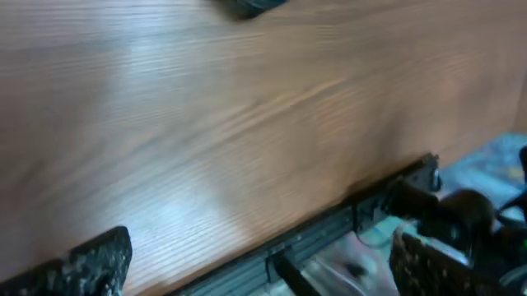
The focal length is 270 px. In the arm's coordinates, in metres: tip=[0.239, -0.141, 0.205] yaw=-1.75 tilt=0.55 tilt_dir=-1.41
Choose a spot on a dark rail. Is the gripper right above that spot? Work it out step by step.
Dark rail: at (330, 234)
Where the gripper would land: (159, 129)
Error right in the image ~ 0.245 m
Error up in the image ~ -0.196 m
Image right, in the arm's axes = (cos(yaw), sin(yaw)) = (cos(-1.75), sin(-1.75)) = (-0.178, -0.984)
Image up, in the arm's axes = (-sin(yaw), cos(yaw)) = (0.984, -0.178)
Move = error right * image right + error up * image up = 0.245 * (-0.178, -0.984) + (-0.196) * (0.984, -0.178) = (-0.236, -0.206) m
Goal = tip + move = (0.239, -0.141) + (-0.236, -0.206) = (0.003, -0.347) m
Length of the move = sqrt((-0.236)**2 + (-0.206)**2) = 0.313 m
Lined up (within 0.02 m)? 0.313 >= 0.02, so no
